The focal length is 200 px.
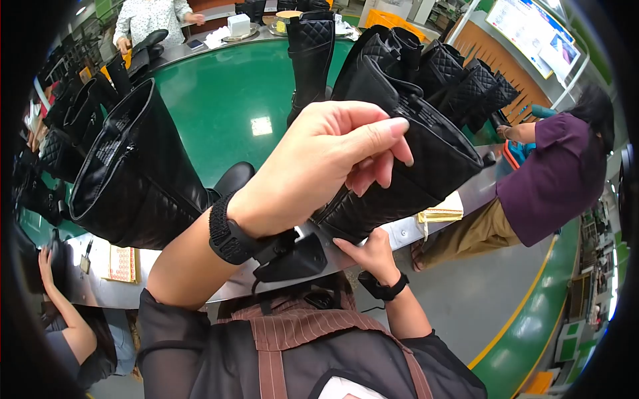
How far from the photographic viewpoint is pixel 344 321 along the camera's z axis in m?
0.225

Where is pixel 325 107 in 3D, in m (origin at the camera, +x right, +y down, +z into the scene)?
(0.001, -0.057, 0.123)

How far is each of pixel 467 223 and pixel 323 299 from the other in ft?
2.485

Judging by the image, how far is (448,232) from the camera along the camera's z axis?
37.01 inches

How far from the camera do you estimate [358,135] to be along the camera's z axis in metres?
0.118

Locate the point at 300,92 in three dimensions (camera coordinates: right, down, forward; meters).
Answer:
(-0.052, -0.226, 0.401)

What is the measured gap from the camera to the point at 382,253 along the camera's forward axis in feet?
1.132

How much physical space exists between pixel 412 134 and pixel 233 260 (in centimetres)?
16.8

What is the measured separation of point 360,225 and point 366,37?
1.248 feet

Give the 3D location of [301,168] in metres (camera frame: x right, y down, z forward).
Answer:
(-0.012, -0.015, 0.109)

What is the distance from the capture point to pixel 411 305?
0.322 meters

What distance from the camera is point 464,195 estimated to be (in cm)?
128.6

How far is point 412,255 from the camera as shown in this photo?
1244 mm

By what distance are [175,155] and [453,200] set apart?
0.650 m

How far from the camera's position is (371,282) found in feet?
1.224

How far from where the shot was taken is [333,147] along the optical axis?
0.111 m

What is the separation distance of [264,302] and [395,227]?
0.367 meters

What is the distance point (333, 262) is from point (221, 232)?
0.358 metres
